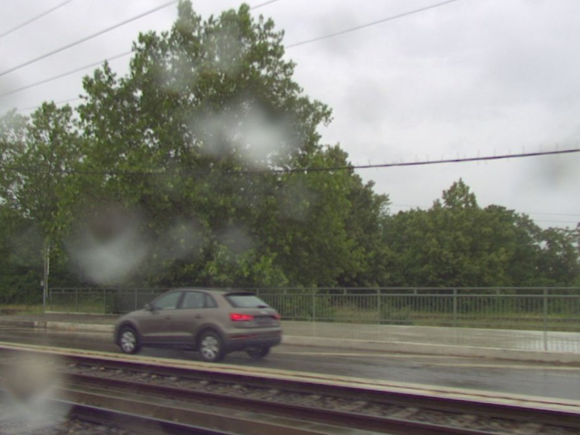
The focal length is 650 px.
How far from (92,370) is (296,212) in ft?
66.2

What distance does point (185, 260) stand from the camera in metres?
27.8

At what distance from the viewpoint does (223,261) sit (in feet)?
81.8

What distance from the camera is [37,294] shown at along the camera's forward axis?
143 feet

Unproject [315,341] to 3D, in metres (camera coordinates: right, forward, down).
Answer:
(0.51, 13.06, 2.45)

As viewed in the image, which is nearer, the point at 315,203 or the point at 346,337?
the point at 346,337

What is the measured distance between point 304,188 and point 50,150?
86.8 feet

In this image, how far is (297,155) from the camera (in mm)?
30964

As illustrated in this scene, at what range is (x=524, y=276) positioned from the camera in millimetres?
70165

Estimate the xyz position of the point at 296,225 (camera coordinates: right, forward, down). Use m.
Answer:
(0.22, 26.83, 0.36)

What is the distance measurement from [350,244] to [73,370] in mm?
21918

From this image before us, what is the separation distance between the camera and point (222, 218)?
86.0 ft

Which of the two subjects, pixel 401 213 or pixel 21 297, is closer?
pixel 21 297

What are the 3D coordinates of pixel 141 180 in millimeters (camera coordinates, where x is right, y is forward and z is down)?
(-6090, 26204, -1502)

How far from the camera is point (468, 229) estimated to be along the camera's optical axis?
161 ft

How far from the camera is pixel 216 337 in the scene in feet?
43.1

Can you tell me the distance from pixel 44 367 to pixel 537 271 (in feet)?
268

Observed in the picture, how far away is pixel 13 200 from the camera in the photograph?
152ft

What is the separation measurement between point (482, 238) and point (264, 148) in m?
26.2

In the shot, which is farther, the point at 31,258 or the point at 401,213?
the point at 401,213

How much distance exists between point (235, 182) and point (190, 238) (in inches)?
268

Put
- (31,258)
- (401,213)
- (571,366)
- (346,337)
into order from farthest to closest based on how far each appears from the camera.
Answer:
1. (401,213)
2. (31,258)
3. (346,337)
4. (571,366)

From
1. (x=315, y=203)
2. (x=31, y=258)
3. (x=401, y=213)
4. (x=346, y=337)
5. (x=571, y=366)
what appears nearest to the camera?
(x=571, y=366)
